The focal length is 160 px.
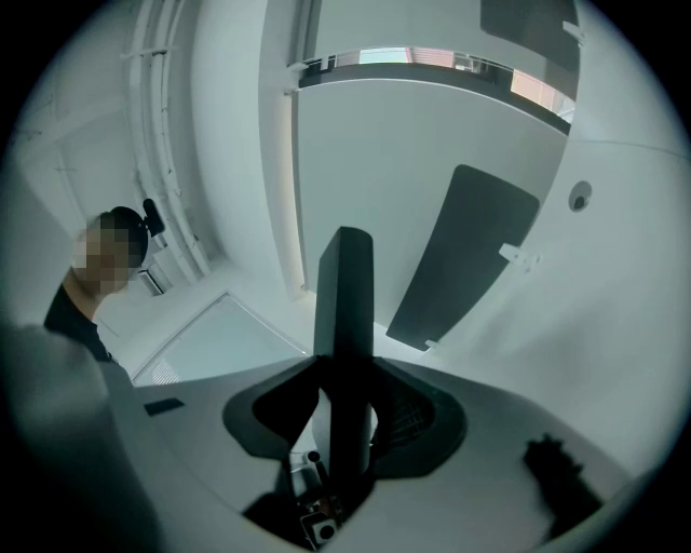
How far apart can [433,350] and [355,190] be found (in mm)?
832

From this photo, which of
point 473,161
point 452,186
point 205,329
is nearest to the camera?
point 452,186

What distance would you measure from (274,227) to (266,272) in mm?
481

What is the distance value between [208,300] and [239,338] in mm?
490

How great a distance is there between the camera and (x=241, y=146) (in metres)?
0.613

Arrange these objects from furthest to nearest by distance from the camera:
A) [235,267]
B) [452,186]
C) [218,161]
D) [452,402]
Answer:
[235,267] > [218,161] > [452,186] > [452,402]

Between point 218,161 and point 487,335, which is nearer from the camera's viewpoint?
point 487,335

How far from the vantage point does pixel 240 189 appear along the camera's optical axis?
79.9cm

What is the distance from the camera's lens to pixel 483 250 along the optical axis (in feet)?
1.242

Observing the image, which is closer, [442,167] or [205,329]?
[442,167]

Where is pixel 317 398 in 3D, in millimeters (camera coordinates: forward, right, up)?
(101, -20, -89)

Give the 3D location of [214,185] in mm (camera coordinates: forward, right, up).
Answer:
(902, -955, 649)

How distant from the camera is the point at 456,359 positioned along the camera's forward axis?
0.464 metres

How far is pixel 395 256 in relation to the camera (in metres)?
0.751

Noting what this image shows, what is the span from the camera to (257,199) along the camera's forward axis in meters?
0.774

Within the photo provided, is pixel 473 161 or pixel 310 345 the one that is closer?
pixel 473 161

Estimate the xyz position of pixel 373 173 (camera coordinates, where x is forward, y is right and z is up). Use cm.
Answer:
(57.6, 10.5, 39.8)

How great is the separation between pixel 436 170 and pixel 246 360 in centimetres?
145.7

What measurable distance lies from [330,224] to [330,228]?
0.025m

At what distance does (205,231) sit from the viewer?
1388 mm

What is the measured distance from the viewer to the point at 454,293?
1.655 ft

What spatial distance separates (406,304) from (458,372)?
313mm

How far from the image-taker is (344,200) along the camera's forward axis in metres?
0.707
